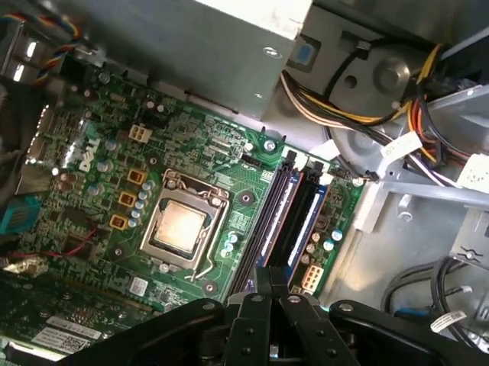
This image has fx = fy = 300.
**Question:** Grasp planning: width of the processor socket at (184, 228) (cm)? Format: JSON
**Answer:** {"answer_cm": 5.1}

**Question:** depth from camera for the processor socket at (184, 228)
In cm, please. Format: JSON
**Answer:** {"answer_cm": 22.5}

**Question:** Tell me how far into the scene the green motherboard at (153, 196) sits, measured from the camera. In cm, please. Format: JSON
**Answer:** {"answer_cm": 22.5}

